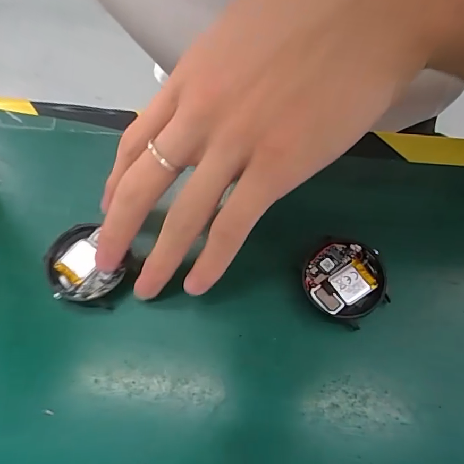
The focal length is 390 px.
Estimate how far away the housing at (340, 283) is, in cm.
21.0
